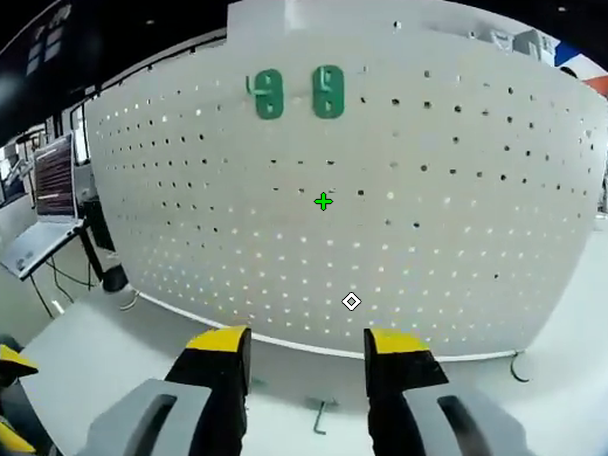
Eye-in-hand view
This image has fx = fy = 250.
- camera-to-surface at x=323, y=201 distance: 0.216 meters
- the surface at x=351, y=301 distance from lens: 0.258 meters
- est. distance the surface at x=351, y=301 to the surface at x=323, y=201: 0.116 meters
